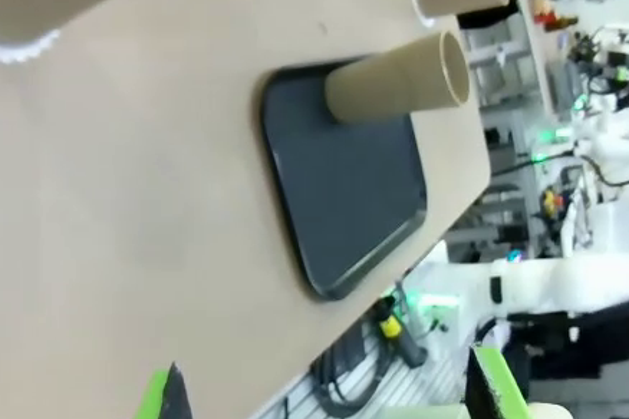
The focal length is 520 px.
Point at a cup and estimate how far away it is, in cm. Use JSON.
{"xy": [415, 76], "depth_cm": 53.9}
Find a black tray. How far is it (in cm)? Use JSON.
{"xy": [351, 187], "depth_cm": 63.8}
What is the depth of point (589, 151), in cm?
214.2
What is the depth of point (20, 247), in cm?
31.2
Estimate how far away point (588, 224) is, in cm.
241.8
